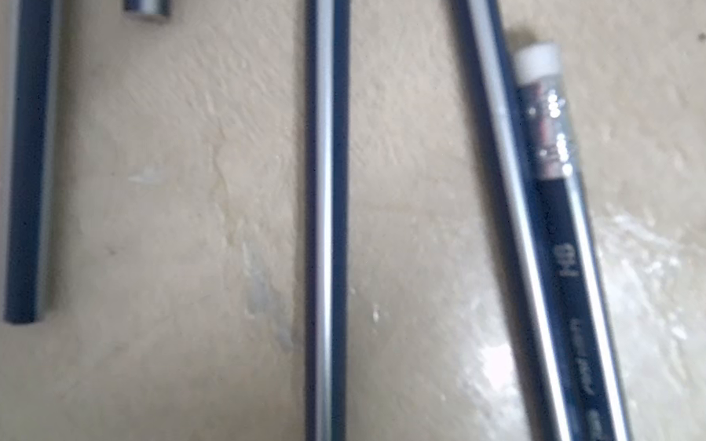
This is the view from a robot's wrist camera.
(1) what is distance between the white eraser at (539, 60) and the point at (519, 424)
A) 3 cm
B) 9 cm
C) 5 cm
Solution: C
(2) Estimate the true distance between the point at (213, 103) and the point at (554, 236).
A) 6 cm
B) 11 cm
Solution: A
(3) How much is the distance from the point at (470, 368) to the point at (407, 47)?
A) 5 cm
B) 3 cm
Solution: A
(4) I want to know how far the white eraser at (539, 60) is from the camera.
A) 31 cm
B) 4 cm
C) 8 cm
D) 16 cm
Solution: C
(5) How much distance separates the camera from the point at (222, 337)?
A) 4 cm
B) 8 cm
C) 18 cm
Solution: B
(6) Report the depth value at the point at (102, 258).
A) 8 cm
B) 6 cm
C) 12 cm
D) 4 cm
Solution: A
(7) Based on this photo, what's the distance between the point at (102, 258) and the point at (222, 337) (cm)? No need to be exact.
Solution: 2 cm
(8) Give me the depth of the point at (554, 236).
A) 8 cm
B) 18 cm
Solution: A
